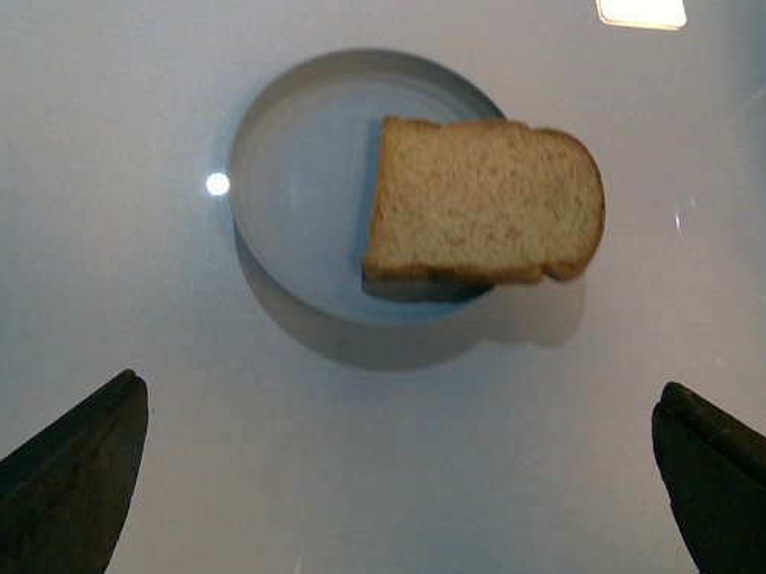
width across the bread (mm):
139
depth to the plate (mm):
401
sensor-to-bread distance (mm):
374
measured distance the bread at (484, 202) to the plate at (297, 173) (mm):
120
